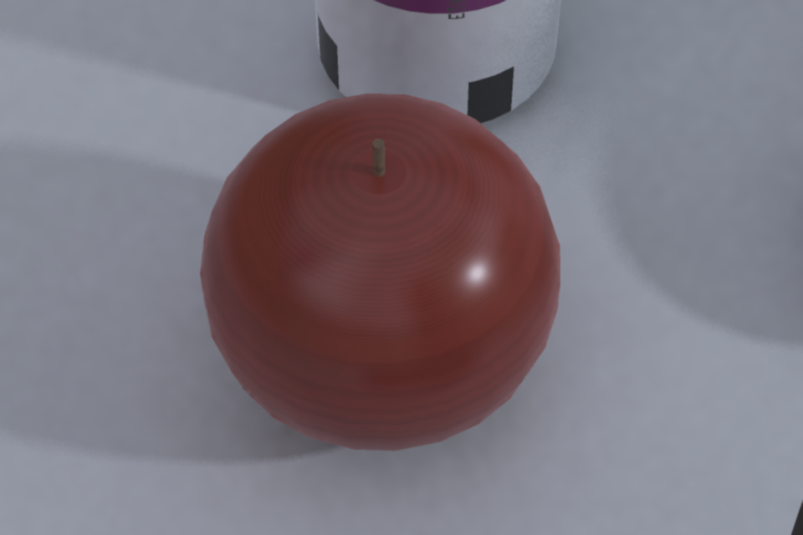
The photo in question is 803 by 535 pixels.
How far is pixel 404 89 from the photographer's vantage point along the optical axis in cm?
53.2

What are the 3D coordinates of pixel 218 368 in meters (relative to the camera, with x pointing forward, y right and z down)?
(0.508, -0.046, 0.025)

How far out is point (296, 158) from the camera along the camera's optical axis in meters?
0.452

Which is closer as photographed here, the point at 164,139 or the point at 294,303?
the point at 294,303

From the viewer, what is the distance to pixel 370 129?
0.454 metres

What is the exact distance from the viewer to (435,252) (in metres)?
0.439

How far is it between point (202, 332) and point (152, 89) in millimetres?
81

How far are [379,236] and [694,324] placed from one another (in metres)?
0.112

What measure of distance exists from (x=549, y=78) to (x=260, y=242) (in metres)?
0.143

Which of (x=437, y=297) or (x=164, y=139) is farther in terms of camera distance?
(x=164, y=139)

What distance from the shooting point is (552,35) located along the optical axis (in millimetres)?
543

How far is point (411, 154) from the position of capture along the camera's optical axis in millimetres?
449

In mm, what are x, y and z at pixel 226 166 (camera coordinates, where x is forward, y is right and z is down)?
(544, -47, -27)

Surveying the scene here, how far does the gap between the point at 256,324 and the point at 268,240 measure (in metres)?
0.019

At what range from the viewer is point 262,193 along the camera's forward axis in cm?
45.1

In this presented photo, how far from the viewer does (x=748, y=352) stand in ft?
1.675

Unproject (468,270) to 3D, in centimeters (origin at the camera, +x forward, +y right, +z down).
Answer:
(44.1, 1.5, 0.1)

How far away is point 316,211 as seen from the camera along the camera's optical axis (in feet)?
1.452

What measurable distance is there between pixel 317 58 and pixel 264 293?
0.137 m

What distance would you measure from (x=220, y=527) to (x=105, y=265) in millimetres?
83

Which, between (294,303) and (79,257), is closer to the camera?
(294,303)
